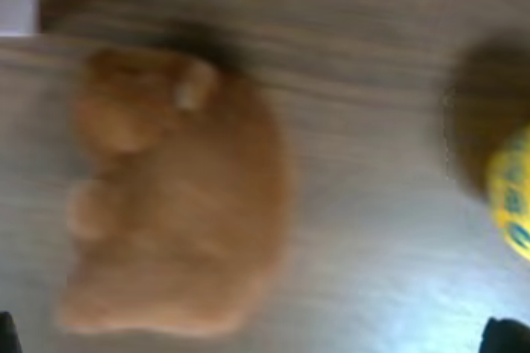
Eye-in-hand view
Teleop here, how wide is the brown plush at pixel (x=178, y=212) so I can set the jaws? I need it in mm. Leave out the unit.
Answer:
80
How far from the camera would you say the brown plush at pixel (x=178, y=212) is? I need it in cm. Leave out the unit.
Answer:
17.1
